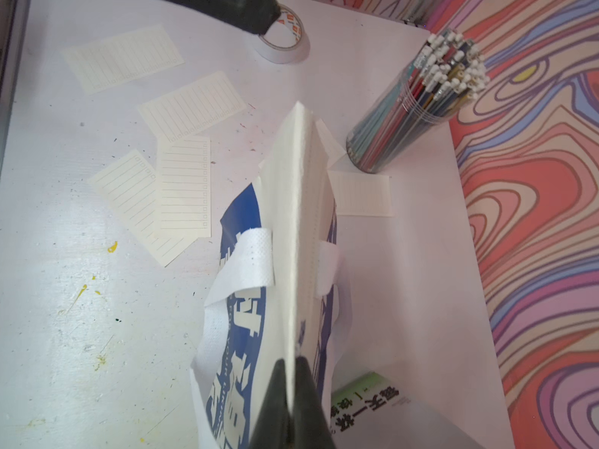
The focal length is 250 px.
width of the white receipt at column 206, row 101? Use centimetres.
Around 6.9 centimetres
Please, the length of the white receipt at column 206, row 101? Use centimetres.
Around 13.8 centimetres
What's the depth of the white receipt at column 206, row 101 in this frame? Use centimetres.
Around 38.7 centimetres
